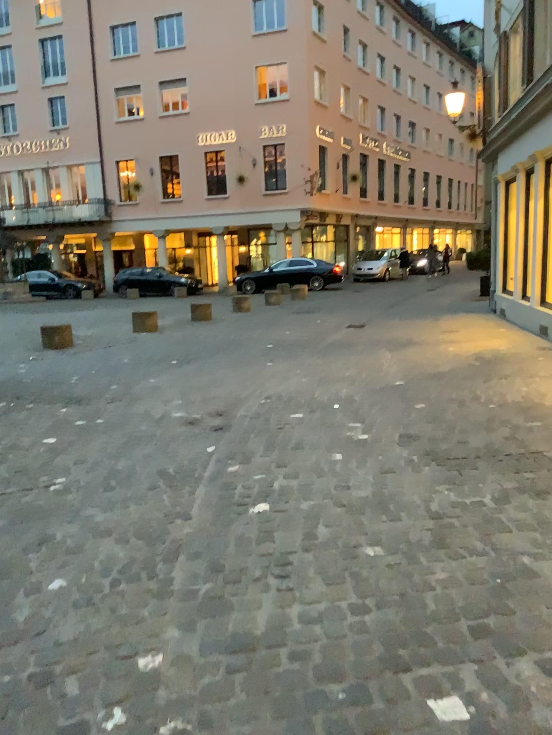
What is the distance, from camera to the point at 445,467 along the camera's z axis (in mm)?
3709

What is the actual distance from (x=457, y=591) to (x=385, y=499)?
94 cm

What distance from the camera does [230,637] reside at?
7.02ft

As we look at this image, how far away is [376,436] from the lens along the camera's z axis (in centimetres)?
443

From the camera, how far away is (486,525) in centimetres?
291

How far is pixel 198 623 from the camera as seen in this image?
2.24 m

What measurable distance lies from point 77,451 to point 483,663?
326 cm

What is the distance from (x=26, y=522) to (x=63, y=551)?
0.48 meters

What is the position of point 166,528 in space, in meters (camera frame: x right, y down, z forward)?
(-0.54, 0.85, 3.07)

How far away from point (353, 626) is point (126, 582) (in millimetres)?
981

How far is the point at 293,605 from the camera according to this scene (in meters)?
2.31

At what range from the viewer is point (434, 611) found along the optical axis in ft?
7.31

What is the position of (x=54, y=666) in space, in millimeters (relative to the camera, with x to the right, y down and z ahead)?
(-736, 1027, 2037)

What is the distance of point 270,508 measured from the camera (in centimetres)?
325

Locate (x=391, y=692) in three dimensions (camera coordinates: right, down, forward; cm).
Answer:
(35, 100, 183)

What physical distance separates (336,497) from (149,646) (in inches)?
58.2

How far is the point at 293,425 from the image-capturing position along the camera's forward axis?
484 centimetres
